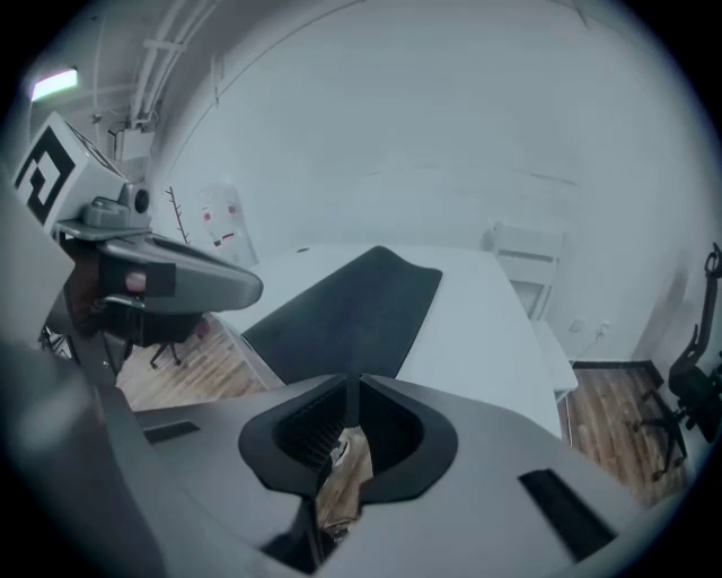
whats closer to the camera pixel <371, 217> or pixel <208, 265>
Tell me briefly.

In the comparison between pixel <371, 217> and pixel <208, 265>, the closer to the camera is pixel <208, 265>.

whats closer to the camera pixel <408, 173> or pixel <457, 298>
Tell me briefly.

In the comparison between pixel <408, 173> and pixel <457, 298>, the closer to the camera is pixel <457, 298>.

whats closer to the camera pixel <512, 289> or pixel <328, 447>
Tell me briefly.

In the comparison between pixel <512, 289> and pixel <328, 447>, the closer to the camera is pixel <328, 447>.

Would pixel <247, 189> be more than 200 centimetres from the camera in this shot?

No.

